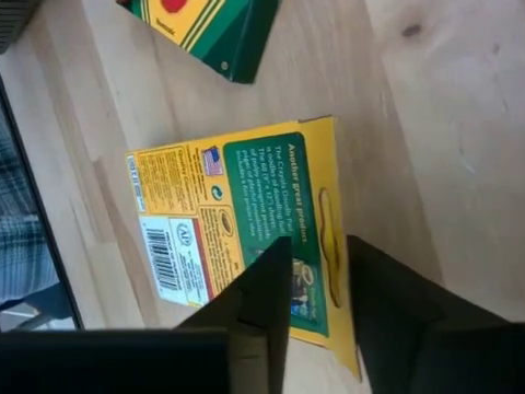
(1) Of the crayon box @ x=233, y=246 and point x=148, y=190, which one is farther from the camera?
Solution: That would be point x=148, y=190.
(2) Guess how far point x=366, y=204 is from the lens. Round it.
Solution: About 10cm.
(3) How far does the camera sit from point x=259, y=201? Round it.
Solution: 11cm from the camera.
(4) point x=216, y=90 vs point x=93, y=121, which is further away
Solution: The farther one is point x=93, y=121.
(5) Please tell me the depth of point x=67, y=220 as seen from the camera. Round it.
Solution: Maybe 26cm.
